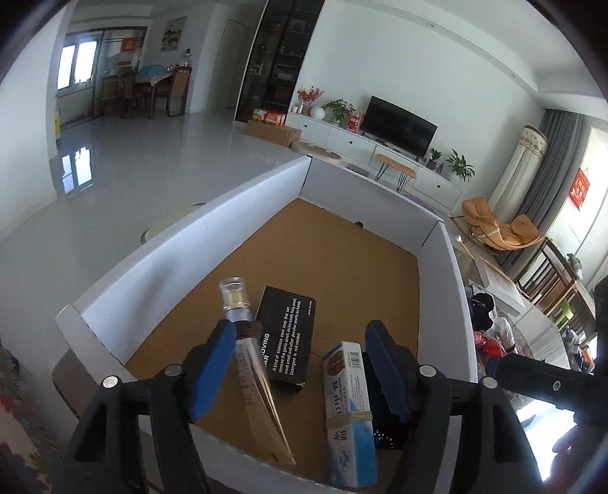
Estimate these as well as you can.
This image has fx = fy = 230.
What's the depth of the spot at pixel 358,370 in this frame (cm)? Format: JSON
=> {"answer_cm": 19.6}
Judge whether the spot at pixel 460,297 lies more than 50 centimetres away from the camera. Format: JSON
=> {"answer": false}
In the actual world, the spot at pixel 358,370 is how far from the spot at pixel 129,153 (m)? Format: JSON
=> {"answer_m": 2.768}
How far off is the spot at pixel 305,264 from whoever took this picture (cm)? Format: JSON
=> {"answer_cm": 35.1}
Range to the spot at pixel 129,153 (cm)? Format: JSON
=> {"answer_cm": 181.3}
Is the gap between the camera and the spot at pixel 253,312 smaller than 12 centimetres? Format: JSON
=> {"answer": false}
